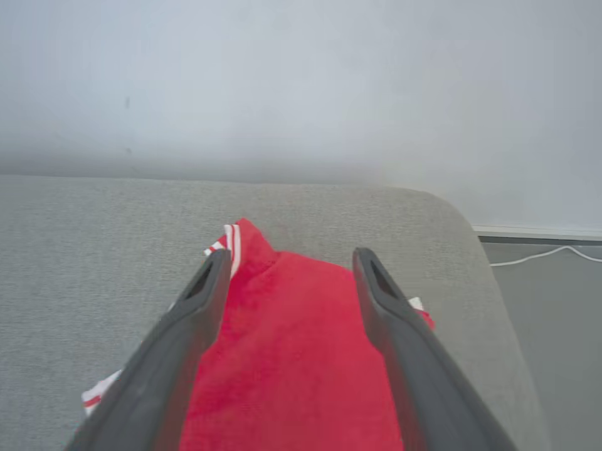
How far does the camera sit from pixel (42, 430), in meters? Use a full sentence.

From the viewpoint of this photo, pixel (42, 430) is 0.207 m away.

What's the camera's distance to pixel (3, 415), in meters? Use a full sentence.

Pixel (3, 415) lies at roughly 0.207 m from the camera.

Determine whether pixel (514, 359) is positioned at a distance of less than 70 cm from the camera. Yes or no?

yes

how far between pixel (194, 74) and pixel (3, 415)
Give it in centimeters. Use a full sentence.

A straight line from pixel (194, 74) to pixel (3, 415) would be 34.1 cm long.

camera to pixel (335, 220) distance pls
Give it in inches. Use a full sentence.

The camera is separated from pixel (335, 220) by 14.0 in.

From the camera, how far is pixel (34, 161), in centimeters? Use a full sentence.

Pixel (34, 161) sits 44.8 cm from the camera.

